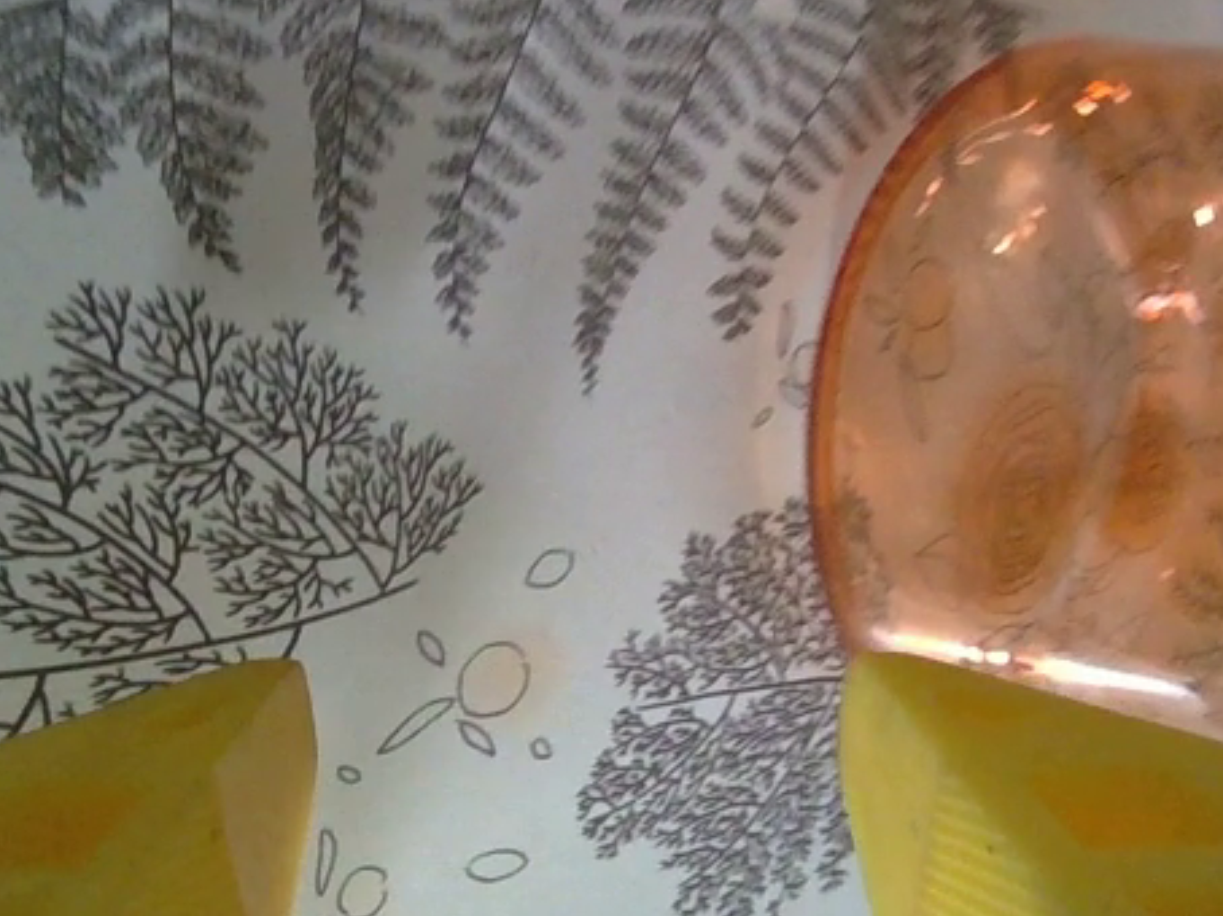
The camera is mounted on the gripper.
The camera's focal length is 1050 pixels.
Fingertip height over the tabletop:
1.0 inches
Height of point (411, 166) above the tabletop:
0.0 inches
